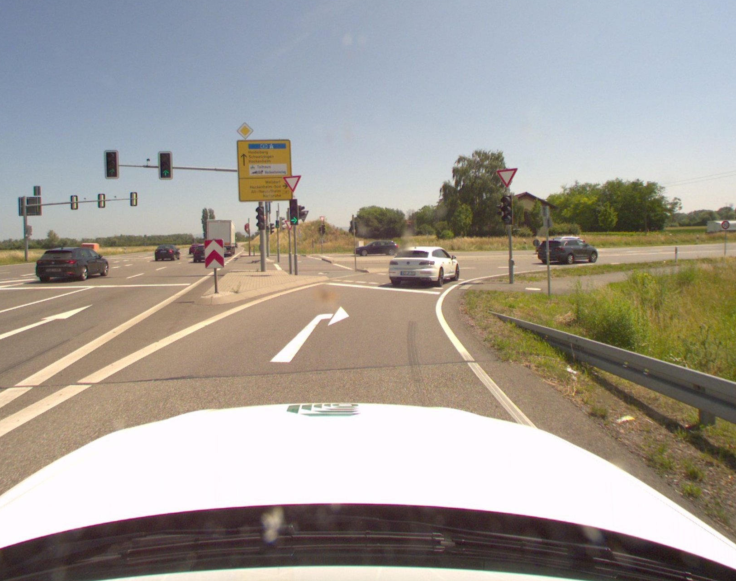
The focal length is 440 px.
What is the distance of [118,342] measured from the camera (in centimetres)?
661

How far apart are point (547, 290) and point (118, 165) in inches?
749

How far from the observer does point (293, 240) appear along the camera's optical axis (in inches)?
2873

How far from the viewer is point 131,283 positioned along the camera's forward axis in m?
16.6

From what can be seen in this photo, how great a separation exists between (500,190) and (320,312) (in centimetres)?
7040

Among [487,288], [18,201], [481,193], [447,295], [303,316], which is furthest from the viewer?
[481,193]

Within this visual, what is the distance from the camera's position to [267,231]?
42.9m

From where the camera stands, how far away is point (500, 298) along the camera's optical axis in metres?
12.5

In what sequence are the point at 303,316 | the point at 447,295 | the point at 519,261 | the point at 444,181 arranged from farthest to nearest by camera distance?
the point at 444,181 > the point at 519,261 > the point at 447,295 > the point at 303,316

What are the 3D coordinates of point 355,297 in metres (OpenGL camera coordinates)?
(-0.40, -0.17, -12.57)

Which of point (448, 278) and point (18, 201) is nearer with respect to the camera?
point (448, 278)

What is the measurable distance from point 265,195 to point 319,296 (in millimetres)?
10217

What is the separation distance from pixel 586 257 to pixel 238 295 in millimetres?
26728

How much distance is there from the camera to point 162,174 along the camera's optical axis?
19.5 meters

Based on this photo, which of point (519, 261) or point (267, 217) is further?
point (267, 217)

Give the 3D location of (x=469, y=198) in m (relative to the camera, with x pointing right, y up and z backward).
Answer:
(16.66, 15.31, -74.67)

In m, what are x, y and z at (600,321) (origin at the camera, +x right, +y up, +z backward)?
(4.42, -0.53, -9.21)

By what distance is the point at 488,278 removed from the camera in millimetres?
19801

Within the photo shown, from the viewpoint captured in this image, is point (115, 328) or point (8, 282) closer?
point (115, 328)

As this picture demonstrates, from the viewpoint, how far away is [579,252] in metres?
30.7

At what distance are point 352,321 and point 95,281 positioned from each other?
46.6ft

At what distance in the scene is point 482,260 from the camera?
1338 inches

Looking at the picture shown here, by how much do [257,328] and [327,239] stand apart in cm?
6372
